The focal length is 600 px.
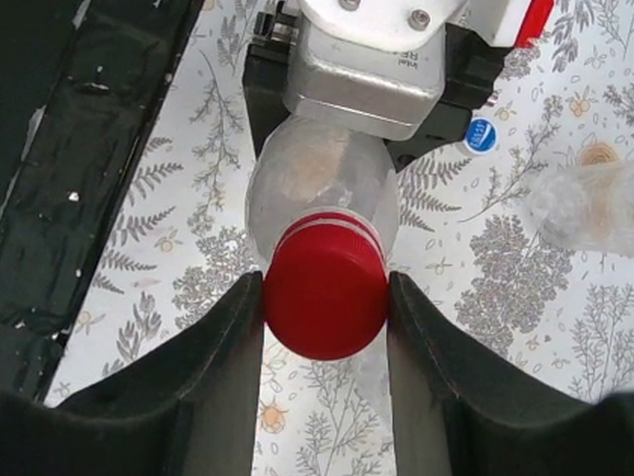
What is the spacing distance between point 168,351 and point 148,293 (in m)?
0.34

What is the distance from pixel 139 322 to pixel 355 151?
0.28m

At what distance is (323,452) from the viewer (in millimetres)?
445

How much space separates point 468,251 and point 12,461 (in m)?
0.44

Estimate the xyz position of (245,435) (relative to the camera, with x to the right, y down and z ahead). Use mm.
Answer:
(-13, 37, 113)

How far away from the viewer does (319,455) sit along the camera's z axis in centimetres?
44.5

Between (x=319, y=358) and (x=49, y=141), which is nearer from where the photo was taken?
(x=319, y=358)

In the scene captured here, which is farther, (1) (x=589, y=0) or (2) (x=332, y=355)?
(1) (x=589, y=0)

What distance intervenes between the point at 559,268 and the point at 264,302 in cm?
39.1

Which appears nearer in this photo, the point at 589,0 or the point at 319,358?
the point at 319,358

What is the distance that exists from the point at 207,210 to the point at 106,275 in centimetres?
8.2

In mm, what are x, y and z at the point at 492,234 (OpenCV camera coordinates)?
(138, -2, 461)

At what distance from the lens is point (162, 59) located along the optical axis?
0.42 metres

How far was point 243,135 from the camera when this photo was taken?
0.42 m

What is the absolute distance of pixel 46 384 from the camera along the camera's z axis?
413 millimetres

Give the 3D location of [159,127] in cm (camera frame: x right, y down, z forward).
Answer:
(-11.0, -7.7, 41.4)

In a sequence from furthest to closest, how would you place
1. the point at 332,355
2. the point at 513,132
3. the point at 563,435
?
the point at 513,132
the point at 332,355
the point at 563,435

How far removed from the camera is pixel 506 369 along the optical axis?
0.09m

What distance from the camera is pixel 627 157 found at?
48.0 centimetres

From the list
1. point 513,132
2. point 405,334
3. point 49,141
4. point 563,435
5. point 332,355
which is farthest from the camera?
point 513,132

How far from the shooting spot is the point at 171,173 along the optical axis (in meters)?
0.42

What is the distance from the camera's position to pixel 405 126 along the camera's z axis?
0.17 meters
